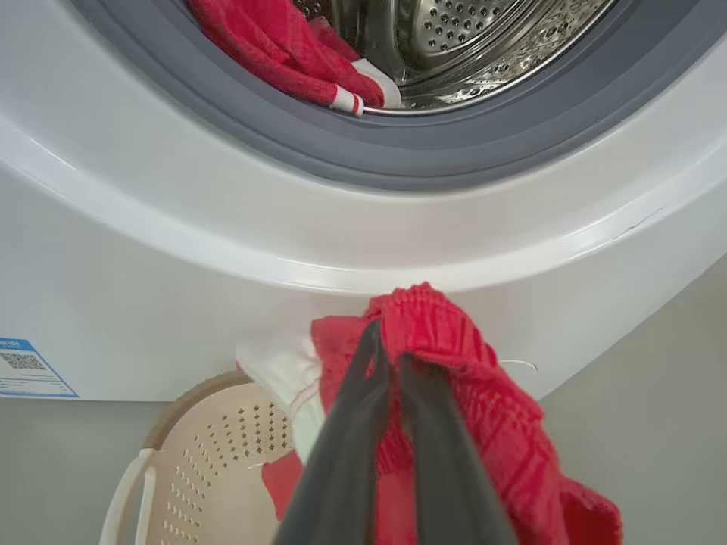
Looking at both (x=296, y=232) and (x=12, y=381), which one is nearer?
(x=296, y=232)

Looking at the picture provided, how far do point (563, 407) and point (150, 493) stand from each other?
441mm

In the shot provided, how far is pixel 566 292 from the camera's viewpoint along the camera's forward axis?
273mm

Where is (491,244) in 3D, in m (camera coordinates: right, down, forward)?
(0.088, -0.019, 0.248)

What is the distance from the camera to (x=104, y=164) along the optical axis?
0.606ft

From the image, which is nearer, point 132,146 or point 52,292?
point 132,146

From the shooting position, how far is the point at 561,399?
461 millimetres

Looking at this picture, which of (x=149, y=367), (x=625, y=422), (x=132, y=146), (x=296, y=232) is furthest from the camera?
(x=625, y=422)

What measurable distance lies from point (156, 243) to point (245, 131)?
3.25 inches

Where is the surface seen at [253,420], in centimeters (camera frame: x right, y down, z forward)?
(-9.5, 12.9, 33.8)

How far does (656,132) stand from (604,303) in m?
0.154

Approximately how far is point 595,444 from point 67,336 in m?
0.538

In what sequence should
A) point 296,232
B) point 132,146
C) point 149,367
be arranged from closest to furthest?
point 132,146 → point 296,232 → point 149,367

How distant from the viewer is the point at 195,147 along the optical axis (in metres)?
0.183

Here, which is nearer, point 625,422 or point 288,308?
point 288,308

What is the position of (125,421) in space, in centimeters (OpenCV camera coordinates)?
(-22.2, 14.0, 37.0)

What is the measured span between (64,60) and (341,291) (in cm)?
17.6

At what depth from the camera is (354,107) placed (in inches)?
8.90

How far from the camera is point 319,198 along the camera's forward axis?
0.699ft

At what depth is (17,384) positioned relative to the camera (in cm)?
33.5

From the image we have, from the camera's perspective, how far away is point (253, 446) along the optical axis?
35.8 centimetres

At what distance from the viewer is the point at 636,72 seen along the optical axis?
0.160m

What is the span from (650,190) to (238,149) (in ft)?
0.785
